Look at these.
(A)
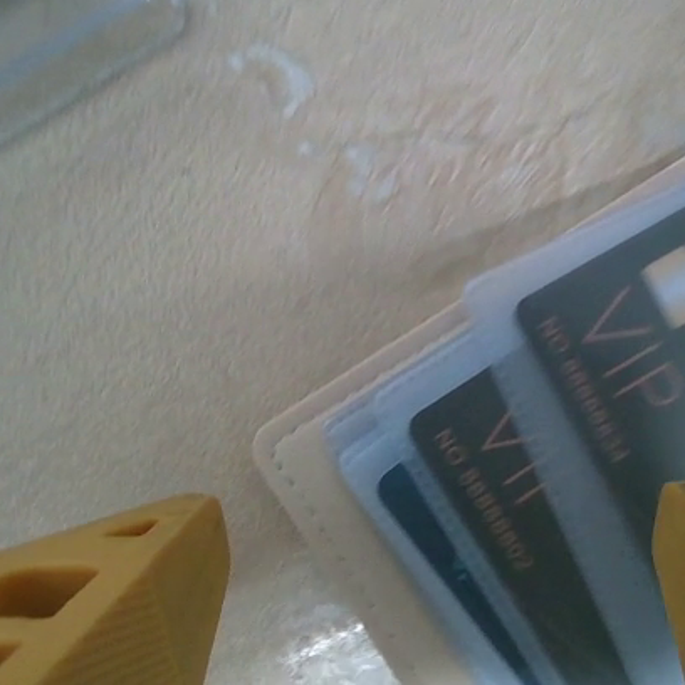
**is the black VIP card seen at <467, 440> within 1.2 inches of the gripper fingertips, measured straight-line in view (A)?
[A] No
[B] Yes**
B

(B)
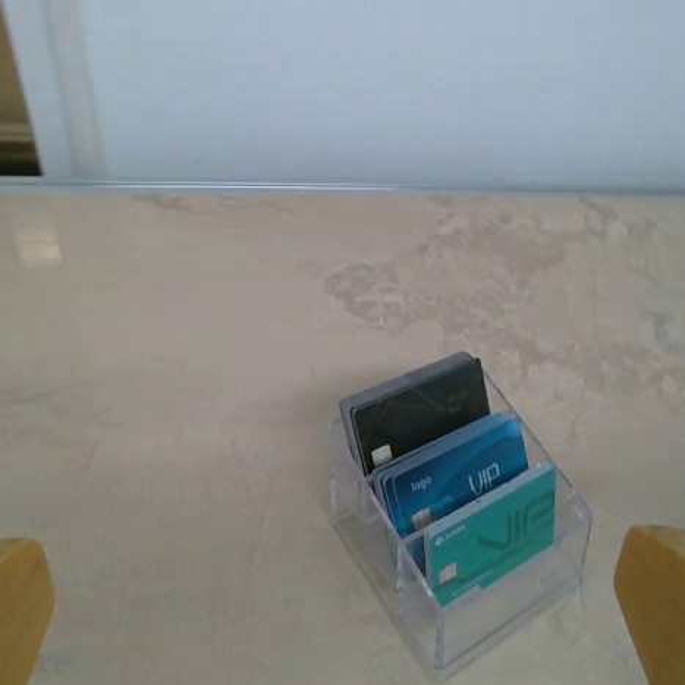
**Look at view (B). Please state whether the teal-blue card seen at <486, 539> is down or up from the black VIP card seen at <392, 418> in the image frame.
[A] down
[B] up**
A

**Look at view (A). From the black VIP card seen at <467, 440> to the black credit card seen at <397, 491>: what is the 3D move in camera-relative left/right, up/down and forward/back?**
0.5 inches to the left, 0.3 inches down, 0.0 inches forward.

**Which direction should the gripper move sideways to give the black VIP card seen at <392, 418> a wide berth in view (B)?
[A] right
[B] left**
B

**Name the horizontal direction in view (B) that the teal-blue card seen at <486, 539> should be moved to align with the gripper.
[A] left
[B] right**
A

